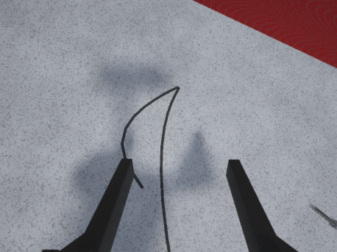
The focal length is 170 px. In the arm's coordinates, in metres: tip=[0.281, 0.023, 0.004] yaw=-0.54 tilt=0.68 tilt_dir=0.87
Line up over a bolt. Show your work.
Bolt: at (332, 222)
Spot straight below the gripper: (171, 160)
Error right in the image ≈ 0.193 m
Error up in the image ≈ -0.071 m
Image right, in the arm's axes = (cos(yaw), sin(yaw)) = (cos(-0.54), sin(-0.54)) = (0.858, -0.514)
Image up, in the arm's axes = (-sin(yaw), cos(yaw)) = (0.514, 0.858)
Move = error right × image right + error up × image up = 0.193 × (0.858, -0.514) + (-0.071) × (0.514, 0.858) = (0.129, -0.160) m
New position = tip + move = (0.281, 0.023) + (0.129, -0.160) = (0.410, -0.137) m
Length of the move = √(0.129² + (-0.160)²) = 0.206 m
Lined up before the move (within 0.02 m)? 0.206 ≥ 0.02, so no
